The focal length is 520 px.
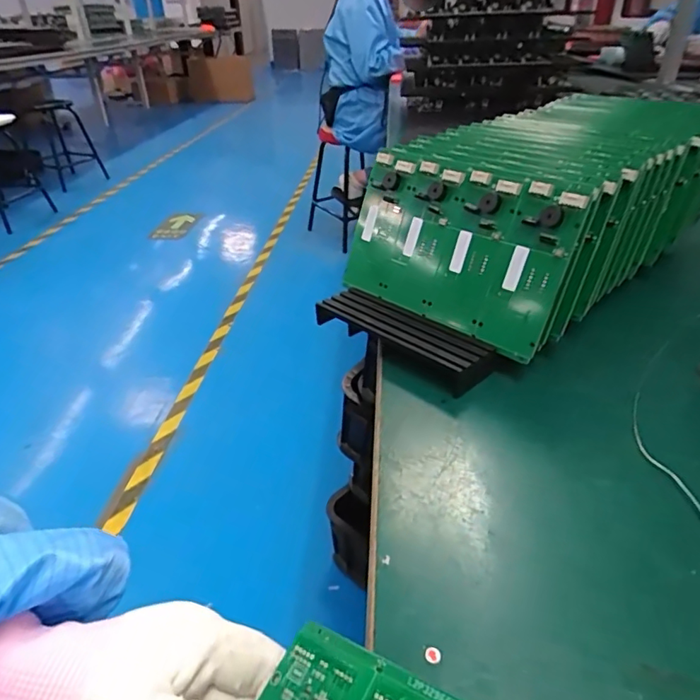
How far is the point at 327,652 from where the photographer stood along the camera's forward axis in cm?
21.9

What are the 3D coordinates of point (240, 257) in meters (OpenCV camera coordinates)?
(-0.576, -0.490, 2.763)

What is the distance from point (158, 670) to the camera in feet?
0.675

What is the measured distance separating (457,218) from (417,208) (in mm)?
38

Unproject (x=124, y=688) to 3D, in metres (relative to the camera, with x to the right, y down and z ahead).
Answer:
(-0.085, 0.127, 0.197)

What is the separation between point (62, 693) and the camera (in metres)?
0.189

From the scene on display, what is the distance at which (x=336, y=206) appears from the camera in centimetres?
249.2

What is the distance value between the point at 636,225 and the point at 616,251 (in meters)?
0.044

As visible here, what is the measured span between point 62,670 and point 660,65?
2.576 meters

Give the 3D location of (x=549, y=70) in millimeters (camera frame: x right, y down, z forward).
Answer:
(442, -619, 1161)

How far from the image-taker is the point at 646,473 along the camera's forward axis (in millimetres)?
289

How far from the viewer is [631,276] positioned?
45.8 cm

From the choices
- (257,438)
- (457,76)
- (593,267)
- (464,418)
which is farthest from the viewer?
(257,438)

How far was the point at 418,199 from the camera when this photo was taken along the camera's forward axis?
0.409 metres

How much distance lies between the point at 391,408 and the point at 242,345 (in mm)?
2285

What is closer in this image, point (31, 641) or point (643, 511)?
point (31, 641)

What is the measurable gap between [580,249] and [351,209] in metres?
2.165

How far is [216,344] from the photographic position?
1.839 metres

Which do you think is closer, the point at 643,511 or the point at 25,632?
the point at 25,632

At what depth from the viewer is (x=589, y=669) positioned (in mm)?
212

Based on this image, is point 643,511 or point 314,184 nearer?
point 643,511

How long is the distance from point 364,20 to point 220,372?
64.91 inches

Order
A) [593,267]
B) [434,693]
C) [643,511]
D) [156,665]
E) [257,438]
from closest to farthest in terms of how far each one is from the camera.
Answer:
[434,693]
[156,665]
[643,511]
[593,267]
[257,438]
